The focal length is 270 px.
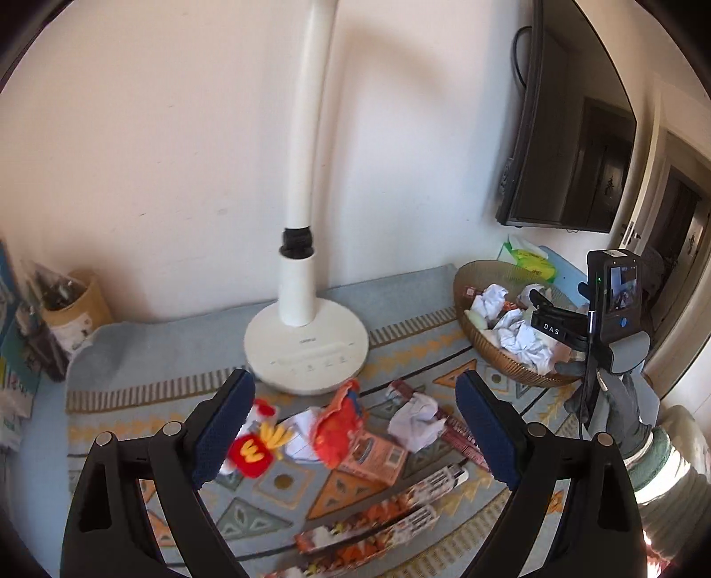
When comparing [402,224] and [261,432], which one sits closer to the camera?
[261,432]

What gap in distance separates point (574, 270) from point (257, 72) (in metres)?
0.76

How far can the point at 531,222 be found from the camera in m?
0.41

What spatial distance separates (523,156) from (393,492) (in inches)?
18.38

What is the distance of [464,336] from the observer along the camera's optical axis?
399mm

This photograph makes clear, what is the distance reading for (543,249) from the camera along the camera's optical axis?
59.9cm

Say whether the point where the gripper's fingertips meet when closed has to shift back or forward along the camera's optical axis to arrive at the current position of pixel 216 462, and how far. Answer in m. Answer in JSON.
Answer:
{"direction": "back", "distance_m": 0.063}

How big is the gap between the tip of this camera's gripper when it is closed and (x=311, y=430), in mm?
110

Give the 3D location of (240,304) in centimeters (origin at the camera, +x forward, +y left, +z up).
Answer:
(39.0, 16.9, -1.2)

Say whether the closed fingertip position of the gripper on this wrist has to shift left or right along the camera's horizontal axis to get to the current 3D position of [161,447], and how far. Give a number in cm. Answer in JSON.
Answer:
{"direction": "left", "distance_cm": 5.4}

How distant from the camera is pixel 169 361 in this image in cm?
28.9

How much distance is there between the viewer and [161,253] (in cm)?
28.6

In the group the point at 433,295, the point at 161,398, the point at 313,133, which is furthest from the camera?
the point at 433,295

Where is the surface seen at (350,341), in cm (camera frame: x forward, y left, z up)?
(34.5, 0.3, -5.7)

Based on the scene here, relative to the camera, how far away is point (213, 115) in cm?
22.2

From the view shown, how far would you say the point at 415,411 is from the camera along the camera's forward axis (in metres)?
0.24

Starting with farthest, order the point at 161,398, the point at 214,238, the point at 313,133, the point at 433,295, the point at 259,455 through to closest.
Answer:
the point at 433,295, the point at 214,238, the point at 161,398, the point at 313,133, the point at 259,455

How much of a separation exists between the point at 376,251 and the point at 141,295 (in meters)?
0.37

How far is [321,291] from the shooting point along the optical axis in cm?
43.8

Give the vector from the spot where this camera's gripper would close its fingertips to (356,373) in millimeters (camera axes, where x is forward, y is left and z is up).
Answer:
(183, -5, -55)

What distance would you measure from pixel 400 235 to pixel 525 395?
32.2cm

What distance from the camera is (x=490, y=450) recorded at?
72mm

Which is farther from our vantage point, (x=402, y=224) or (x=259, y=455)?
(x=402, y=224)

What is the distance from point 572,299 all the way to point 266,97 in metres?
0.76

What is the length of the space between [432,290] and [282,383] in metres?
0.32

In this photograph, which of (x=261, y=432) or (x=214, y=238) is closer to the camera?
(x=261, y=432)

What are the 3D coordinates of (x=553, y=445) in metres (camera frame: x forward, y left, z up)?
(0.056, -0.060, -0.044)
